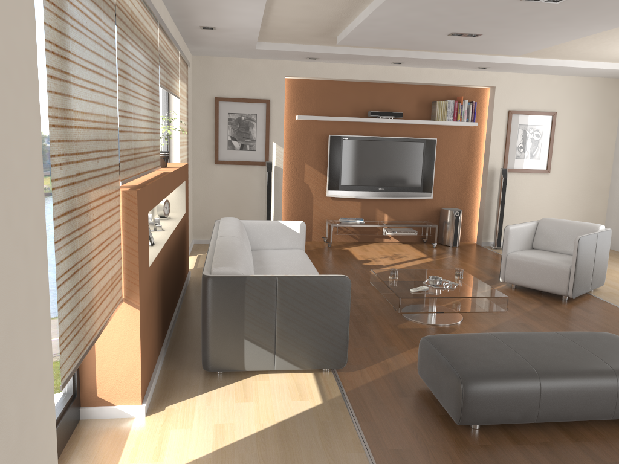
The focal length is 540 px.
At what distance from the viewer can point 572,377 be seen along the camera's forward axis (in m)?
2.78

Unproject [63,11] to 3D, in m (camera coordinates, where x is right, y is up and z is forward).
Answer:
(-0.80, 0.72, 1.76)

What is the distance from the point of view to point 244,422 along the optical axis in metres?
2.82

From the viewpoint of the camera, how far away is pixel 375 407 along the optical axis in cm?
303

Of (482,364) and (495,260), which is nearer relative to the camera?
(482,364)

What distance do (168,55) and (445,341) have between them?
10.4 ft

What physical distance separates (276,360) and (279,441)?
0.73m

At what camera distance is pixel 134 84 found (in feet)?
9.79

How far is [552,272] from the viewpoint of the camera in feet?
17.3

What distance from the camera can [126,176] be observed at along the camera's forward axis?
278cm

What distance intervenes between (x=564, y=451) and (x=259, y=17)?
396cm

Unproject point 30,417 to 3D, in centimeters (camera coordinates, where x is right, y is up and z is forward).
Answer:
(-81, -54, 155)

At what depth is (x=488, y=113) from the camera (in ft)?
25.7

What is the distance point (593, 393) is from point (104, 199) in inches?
102

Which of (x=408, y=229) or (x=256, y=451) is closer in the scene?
(x=256, y=451)

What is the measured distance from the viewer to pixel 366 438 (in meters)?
2.70

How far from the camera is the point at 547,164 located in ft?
26.0

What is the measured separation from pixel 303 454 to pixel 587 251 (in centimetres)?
393

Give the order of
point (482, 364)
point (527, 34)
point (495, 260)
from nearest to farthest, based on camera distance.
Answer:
1. point (482, 364)
2. point (527, 34)
3. point (495, 260)

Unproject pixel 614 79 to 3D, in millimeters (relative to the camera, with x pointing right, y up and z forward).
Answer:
(4459, 2232, 7837)

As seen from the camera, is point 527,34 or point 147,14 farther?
point 527,34

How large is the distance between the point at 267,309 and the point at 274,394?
501 mm

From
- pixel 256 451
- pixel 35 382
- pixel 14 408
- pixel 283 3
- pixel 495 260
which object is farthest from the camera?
pixel 495 260
